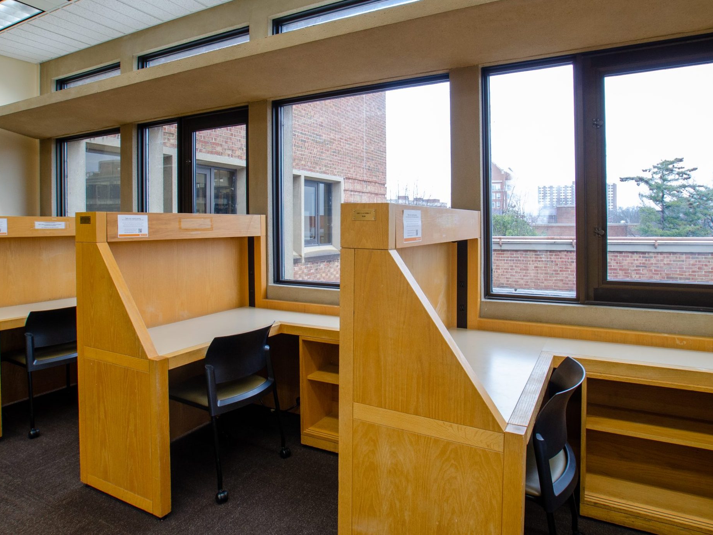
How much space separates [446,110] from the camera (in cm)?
283

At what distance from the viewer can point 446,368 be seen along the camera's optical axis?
1446mm

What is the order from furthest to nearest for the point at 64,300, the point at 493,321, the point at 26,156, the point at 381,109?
the point at 26,156, the point at 64,300, the point at 381,109, the point at 493,321

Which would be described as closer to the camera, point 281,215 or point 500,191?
point 500,191

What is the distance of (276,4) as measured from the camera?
3345mm

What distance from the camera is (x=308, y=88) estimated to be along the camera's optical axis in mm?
3154

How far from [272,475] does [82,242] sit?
59.5 inches

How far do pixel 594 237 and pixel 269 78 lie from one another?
2.20 metres

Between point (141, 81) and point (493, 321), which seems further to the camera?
point (141, 81)

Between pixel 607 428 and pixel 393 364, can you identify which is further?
pixel 607 428

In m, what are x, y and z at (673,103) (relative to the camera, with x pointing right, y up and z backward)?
(1.62, 0.84, -2.21)

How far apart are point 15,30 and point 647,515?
5679 millimetres

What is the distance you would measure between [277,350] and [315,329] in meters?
0.79

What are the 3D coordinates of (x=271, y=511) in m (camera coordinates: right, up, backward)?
(-0.39, -1.14, -2.17)

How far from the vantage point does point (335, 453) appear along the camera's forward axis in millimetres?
2723

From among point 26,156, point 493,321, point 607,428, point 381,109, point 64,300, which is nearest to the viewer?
point 607,428

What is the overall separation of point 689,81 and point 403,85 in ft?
5.25

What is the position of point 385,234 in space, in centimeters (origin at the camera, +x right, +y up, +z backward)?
(10, 11, -150)

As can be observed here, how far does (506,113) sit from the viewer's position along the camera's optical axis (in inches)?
104

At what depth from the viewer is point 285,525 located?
6.76 ft

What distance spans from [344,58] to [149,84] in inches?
57.1

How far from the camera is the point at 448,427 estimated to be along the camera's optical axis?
4.81 feet

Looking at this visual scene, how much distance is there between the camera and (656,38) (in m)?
2.15
